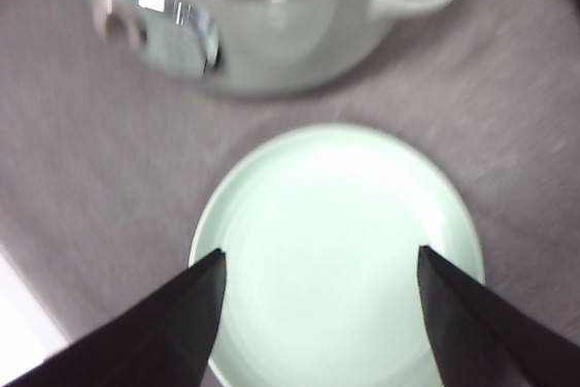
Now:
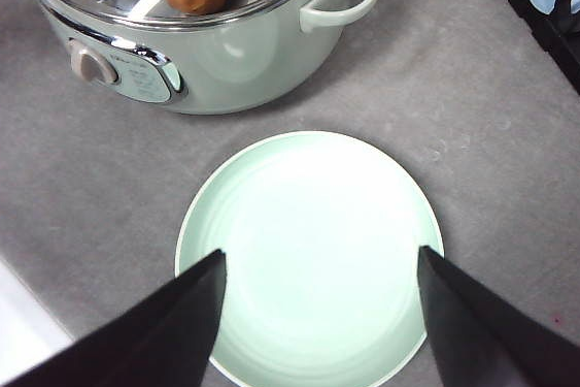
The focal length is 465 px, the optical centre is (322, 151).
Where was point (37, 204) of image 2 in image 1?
[33, 173]
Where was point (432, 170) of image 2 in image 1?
[473, 187]
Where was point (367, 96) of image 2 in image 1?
[413, 94]
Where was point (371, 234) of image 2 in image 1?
[403, 251]
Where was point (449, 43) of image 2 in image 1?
[508, 45]
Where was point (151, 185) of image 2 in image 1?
[166, 166]
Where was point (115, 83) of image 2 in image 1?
[140, 49]
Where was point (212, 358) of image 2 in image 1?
[221, 372]
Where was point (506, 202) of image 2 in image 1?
[549, 232]
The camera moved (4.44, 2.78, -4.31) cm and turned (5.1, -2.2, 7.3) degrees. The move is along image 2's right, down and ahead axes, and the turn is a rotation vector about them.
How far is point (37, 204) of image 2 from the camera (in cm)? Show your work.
Match in image 1: (33, 173)
Lens distortion: small
Without the rotation = (33, 173) rotated by (-5.1, 2.2, -7.3) degrees = (62, 249)
Disparity in y = 249 - 204 = 45 px
Pixels from centre = 249 - 151 = 98 px
Depth = (focal length · move down - pixels from centre · move ahead) / disparity = (465 · 2.78 - 98 · (-4.31)) / 45 = (1292.7 - (-422.38)) / 45 = 1715.08 / 45 = 38.1 cm
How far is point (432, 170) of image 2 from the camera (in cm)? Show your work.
Match in image 1: (473, 187)
Lens distortion: small
Without the rotation = (473, 187) rotated by (-5.1, 2.2, -7.3) degrees = (501, 209)
Disparity in x = 501 - 432 = 69 px
Pixels from centre = 501 - 322 = 179 px
Depth = (focal length · move right - pixels from centre · move ahead) / disparity = (465 · 4.44 - 179 · (-4.31)) / 69 = (2064.6 - (-771.49)) / 69 = 2836.09 / 69 = 41.1 cm
